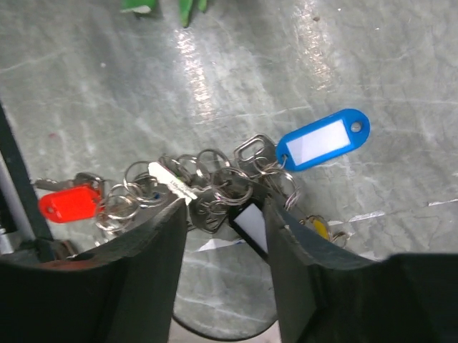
How far is the black-tagged key from the end effector fingertips?
2.1 cm
At which pixel can you see a blue-tagged key, and how far away, in cm?
(321, 138), 14.6 cm
Locate a red key and estimate the distance from the camera (cm).
(69, 204), 18.3 cm
